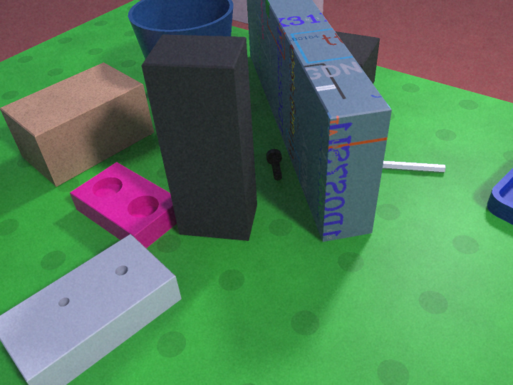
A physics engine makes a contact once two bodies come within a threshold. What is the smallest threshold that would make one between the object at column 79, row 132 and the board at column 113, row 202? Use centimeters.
Around 2.8 cm
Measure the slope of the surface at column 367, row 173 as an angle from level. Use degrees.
Around 90 deg
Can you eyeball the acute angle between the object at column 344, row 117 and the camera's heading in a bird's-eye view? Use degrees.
Around 8 deg
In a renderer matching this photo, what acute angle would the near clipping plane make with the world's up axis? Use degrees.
Around 42 deg
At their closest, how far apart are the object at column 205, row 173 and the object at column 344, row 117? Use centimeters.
Around 3.3 cm
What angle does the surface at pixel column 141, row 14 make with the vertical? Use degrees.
Around 10 deg
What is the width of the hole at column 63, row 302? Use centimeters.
Around 0.6 cm
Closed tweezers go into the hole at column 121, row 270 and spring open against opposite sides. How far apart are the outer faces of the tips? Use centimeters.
Around 0.7 cm
